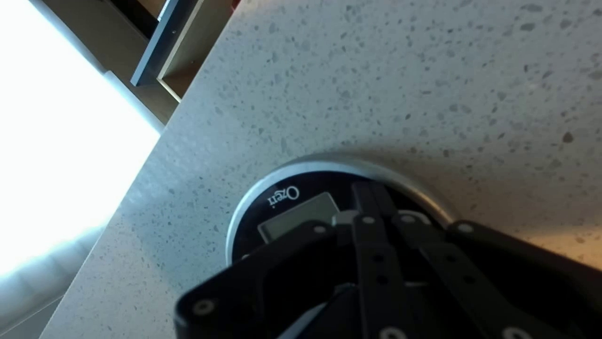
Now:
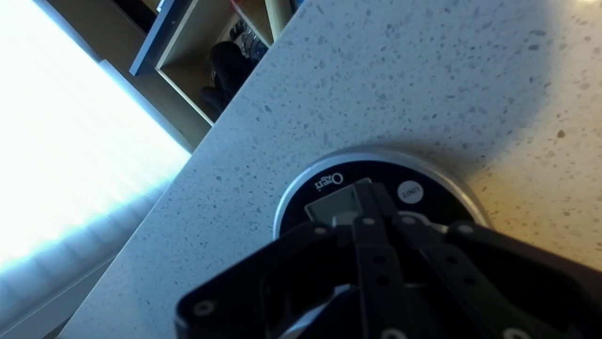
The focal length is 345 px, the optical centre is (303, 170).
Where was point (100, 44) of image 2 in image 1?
[106, 54]
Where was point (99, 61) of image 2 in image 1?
[103, 72]
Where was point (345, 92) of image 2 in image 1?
[303, 89]
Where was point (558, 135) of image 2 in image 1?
[565, 140]
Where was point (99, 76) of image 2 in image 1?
[102, 85]
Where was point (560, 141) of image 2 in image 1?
[568, 147]
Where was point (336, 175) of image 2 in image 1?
[291, 189]
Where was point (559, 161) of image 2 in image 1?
[566, 172]
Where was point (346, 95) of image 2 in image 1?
[303, 93]
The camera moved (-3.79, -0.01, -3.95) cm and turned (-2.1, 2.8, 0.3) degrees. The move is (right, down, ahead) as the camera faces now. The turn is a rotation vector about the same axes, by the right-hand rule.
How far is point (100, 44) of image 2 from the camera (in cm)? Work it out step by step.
In image 1: (106, 54)
Lens distortion: small
Corrected for the turn = (106, 54) rotated by (2.1, -2.8, -0.3) degrees = (79, 37)
Parallax in x = 79 − 100 = -21 px
Pixels from centre = 79 − 303 = -224 px
Depth = (focal length × move right − pixels from centre × move ahead) ÷ parallax = (345 × (-3.79) − (-224) × (-3.95)) ÷ (-21) = (-1307.55 − 884.8) ÷ (-21) = -2192.35 ÷ (-21) = 104.4 cm
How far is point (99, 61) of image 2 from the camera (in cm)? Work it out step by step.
In image 1: (103, 72)
Lens distortion: small
Corrected for the turn = (103, 72) rotated by (2.1, -2.8, -0.3) degrees = (77, 56)
Parallax in x = 77 − 99 = -22 px
Pixels from centre = 77 − 303 = -226 px
Depth = (focal length × move right − pixels from centre × move ahead) ÷ parallax = (345 × (-3.79) − (-226) × (-3.95)) ÷ (-22) = (-1307.55 − 892.7) ÷ (-22) = -2200.25 ÷ (-22) = 100.0 cm
